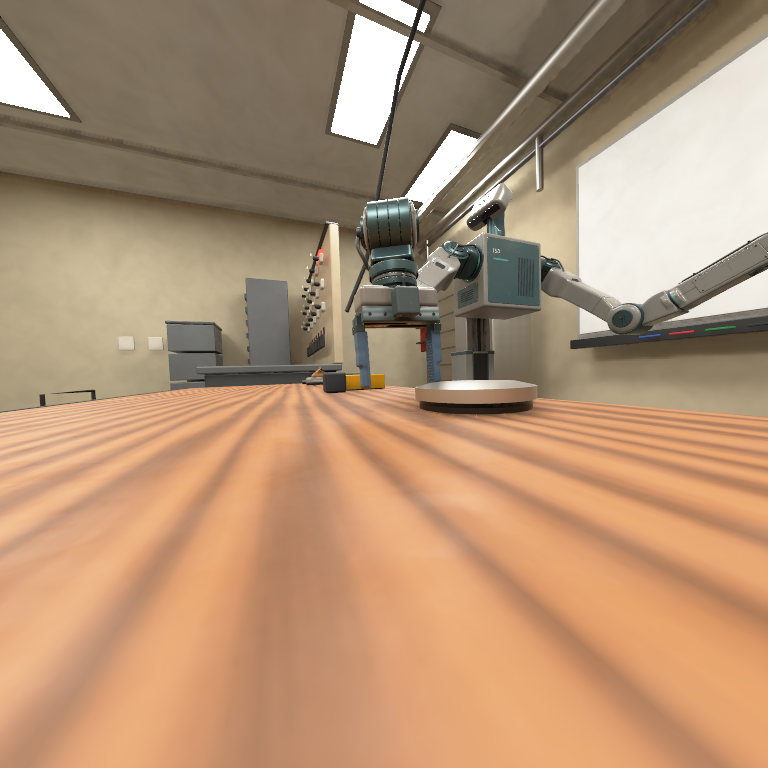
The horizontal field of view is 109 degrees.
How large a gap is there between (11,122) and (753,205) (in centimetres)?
647.3

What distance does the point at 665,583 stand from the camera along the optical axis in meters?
0.064

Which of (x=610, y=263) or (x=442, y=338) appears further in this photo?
(x=442, y=338)

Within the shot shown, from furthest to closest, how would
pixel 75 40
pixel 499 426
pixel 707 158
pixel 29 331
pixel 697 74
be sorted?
pixel 29 331 > pixel 75 40 > pixel 697 74 > pixel 707 158 > pixel 499 426

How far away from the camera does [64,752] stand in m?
0.038

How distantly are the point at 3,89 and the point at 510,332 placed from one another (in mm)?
5365

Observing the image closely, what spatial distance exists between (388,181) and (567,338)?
325.6 cm

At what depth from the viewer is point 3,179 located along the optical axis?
11.591 feet

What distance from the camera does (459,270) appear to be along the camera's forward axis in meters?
1.003

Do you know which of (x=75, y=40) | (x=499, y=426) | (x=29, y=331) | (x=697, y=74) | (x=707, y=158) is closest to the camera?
(x=499, y=426)

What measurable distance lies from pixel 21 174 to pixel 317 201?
148.85 inches

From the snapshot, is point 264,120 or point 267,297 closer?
point 264,120

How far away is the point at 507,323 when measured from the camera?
9.676 feet

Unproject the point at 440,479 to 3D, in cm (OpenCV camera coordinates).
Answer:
(2.7, 4.6, 13.1)

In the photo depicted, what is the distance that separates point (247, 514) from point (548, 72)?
370.3cm

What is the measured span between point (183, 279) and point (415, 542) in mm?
5480

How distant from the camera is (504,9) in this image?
6.904 ft

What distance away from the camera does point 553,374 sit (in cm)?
316.5

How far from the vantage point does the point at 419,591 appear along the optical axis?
0.064m

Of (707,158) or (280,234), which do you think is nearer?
(707,158)

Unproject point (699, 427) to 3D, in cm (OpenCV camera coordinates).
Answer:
(25.2, 3.5, 21.8)

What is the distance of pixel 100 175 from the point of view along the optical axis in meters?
3.649

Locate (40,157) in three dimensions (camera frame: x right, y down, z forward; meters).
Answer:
(-4.185, -2.760, 3.328)
